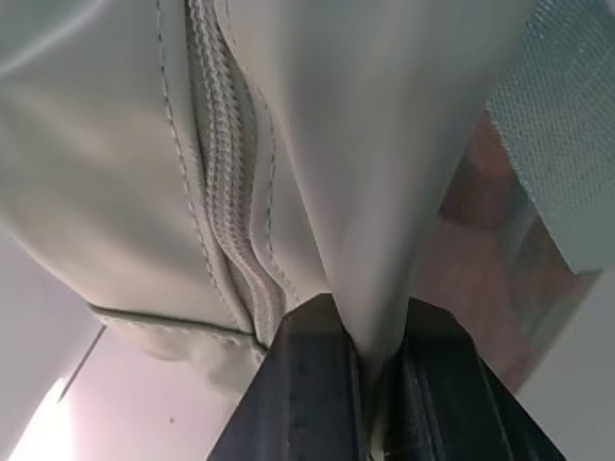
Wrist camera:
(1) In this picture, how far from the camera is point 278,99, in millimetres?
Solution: 79 millimetres
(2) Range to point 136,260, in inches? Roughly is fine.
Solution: 5 inches
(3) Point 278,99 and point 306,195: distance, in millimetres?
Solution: 11 millimetres
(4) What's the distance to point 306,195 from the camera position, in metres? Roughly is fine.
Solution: 0.08 metres
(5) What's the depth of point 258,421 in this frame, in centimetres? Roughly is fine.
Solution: 7 centimetres
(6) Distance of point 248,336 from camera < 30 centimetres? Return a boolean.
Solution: True
